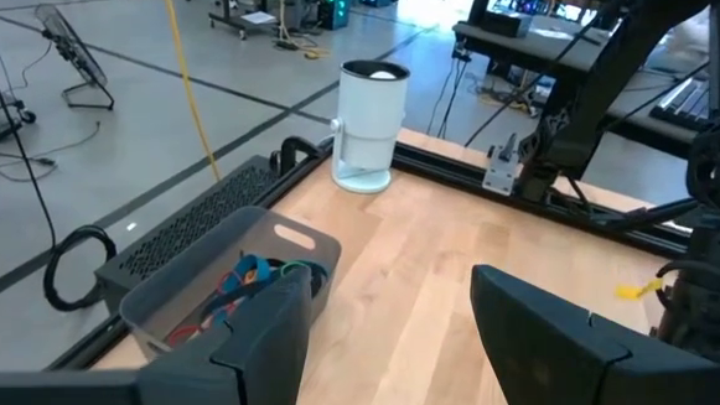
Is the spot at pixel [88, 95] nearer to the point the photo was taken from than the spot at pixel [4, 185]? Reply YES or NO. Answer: NO
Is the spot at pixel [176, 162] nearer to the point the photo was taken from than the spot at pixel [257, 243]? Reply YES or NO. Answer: NO
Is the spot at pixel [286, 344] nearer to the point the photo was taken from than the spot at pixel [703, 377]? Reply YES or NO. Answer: NO
